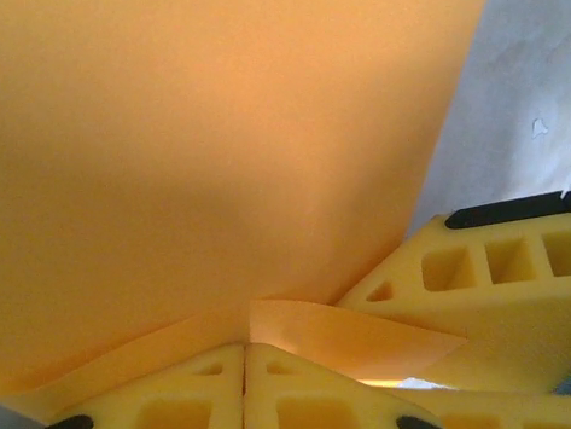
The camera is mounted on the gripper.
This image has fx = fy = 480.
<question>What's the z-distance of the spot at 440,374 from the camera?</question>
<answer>11.4 centimeters</answer>
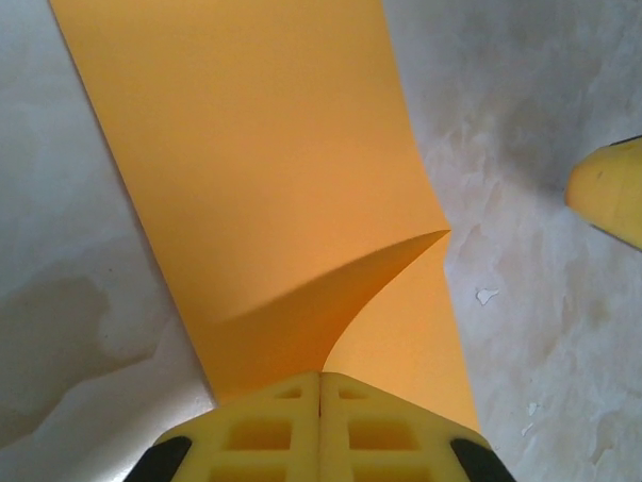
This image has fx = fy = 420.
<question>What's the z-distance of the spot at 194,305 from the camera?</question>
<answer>10.4 centimeters</answer>
